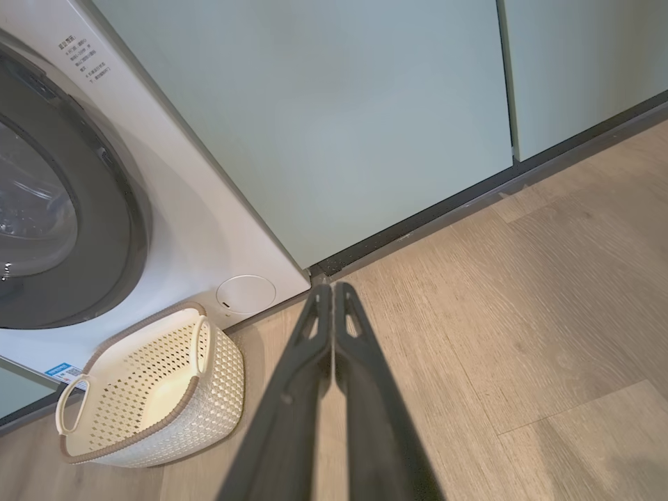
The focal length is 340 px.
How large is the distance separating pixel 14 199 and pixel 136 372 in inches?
15.24

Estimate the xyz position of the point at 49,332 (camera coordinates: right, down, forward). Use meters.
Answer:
(-0.514, 0.148, 0.597)

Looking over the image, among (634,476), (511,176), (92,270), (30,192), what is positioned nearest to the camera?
(634,476)

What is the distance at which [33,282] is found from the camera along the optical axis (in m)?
0.505

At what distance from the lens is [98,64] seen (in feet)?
1.154

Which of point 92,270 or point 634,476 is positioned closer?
point 634,476

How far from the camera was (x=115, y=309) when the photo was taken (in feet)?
1.948

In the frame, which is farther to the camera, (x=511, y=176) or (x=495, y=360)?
(x=511, y=176)

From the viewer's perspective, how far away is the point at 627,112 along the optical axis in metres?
0.548

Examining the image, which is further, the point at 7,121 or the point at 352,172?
the point at 352,172

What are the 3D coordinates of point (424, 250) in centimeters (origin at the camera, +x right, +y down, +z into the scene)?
(16.9, 0.0, 63.4)

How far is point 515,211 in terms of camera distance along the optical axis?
0.604 m

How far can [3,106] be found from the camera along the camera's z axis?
0.337 meters

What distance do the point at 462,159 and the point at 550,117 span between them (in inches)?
5.80

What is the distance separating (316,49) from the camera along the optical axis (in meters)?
0.390

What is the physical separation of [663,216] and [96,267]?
836 millimetres

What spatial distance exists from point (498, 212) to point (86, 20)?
64.4 centimetres

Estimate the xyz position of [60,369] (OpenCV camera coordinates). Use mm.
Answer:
(-561, 243, 676)

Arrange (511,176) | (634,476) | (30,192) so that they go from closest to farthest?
(634,476) < (30,192) < (511,176)

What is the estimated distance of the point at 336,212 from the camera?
21.65 inches

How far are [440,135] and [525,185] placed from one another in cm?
24.9

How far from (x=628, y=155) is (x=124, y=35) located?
77.2 centimetres

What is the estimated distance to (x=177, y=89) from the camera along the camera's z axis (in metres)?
0.385
